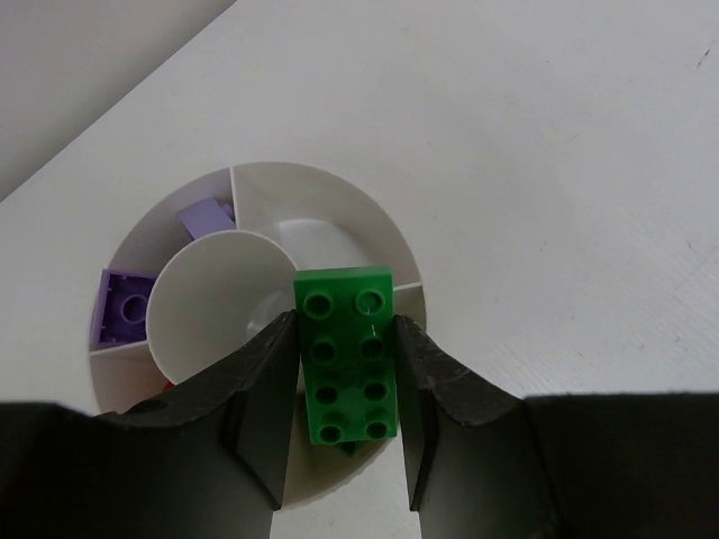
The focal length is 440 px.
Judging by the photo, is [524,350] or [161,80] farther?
[161,80]

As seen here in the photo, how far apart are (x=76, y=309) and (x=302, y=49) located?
0.25 metres

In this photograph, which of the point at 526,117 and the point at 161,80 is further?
the point at 161,80

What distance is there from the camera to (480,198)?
28.1cm

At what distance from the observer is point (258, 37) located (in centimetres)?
33.8

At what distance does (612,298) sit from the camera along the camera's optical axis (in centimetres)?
25.5

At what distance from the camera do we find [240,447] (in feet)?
0.26

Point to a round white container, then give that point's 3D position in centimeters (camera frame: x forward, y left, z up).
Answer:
(327, 202), at (20.9, 1.7, 3.5)

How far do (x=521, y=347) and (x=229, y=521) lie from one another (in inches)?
8.38

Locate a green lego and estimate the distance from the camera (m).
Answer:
(346,354), 0.145 m

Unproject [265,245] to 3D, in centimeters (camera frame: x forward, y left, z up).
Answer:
(17.1, 3.8, 1.2)

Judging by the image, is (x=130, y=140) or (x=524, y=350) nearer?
(x=524, y=350)

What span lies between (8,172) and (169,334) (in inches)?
11.18

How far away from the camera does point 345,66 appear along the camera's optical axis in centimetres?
32.0

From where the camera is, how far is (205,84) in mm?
332

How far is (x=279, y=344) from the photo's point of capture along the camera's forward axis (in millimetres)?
114

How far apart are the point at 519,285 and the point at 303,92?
0.20 meters

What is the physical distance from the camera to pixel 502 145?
28.8 cm

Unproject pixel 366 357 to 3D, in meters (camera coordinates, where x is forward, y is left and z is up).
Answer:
(0.143, -0.001, -0.027)
